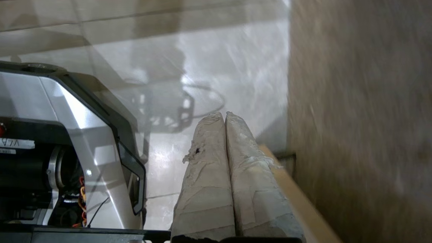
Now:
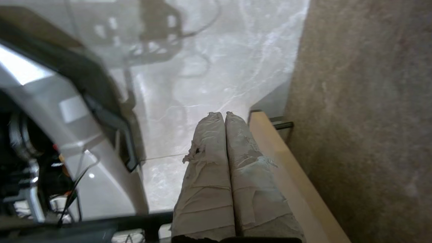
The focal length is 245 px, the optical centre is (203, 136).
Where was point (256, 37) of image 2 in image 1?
[247, 76]
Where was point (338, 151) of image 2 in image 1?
[334, 169]
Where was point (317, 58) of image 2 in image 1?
[303, 87]
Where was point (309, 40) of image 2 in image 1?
[294, 74]
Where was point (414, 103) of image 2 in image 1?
[378, 102]
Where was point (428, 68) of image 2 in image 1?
[379, 70]
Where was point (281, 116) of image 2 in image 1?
[284, 150]
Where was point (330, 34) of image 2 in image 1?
[308, 65]
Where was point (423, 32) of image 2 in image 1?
[368, 43]
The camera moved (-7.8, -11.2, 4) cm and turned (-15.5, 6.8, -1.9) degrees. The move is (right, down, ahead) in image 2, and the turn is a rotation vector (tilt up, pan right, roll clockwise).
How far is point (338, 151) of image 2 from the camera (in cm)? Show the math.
Same point in image 1: (334, 169)
Lens distortion: small
With the camera's turn undone = (334, 169) rotated by (15.5, -6.8, 1.9) degrees = (298, 106)
Disparity in y = 106 - 151 = -45 px
Pixels from centre = 106 - 136 = -30 px
Depth = (focal length · move down - pixels from centre · move ahead) / disparity = (245 · (-11.2) - (-30) · 4) / (-45) = (-2744 - (-120)) / (-45) = -2624 / (-45) = 58.3 cm
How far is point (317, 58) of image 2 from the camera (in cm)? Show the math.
Same point in image 1: (303, 87)
Lens distortion: small
With the camera's turn undone = (303, 87) rotated by (15.5, -6.8, 1.9) degrees = (281, 19)
Disparity in y = 19 - 58 = -39 px
Pixels from centre = 19 - 136 = -117 px
Depth = (focal length · move down - pixels from centre · move ahead) / disparity = (245 · (-11.2) - (-117) · 4) / (-39) = (-2744 - (-468)) / (-39) = -2276 / (-39) = 58.4 cm
